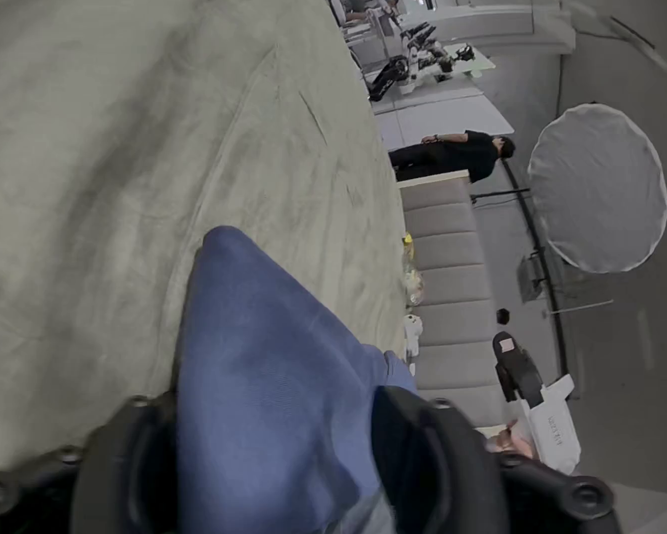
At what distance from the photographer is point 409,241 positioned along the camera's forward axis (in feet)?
3.745

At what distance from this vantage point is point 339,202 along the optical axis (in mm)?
316

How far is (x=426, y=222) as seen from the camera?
1.275 metres

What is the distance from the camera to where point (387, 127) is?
3.125 metres

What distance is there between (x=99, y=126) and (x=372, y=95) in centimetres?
308.0

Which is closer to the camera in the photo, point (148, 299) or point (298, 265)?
point (148, 299)

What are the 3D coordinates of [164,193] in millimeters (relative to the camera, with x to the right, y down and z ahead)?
(-61, -27, 90)

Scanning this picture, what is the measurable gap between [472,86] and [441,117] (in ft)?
3.340

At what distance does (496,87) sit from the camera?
17.991ft

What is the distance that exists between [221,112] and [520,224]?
333.56 inches

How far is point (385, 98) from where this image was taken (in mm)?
3489

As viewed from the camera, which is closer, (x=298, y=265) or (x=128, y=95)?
(x=128, y=95)

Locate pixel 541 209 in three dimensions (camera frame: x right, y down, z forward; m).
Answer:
(1.171, -0.310, 1.320)

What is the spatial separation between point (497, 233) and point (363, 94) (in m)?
7.600

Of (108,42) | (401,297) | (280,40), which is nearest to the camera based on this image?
(108,42)

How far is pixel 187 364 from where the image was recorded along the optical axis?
0.283 feet

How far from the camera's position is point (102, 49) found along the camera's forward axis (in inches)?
2.24

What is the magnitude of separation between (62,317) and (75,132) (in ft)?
0.181

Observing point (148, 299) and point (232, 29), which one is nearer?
point (148, 299)

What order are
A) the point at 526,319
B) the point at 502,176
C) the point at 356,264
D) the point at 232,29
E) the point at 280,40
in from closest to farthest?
the point at 232,29 < the point at 280,40 < the point at 356,264 < the point at 526,319 < the point at 502,176

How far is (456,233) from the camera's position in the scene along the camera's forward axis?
1.197m

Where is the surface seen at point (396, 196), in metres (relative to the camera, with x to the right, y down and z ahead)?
(0.273, -0.295, 1.175)

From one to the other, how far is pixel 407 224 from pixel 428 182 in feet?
0.885
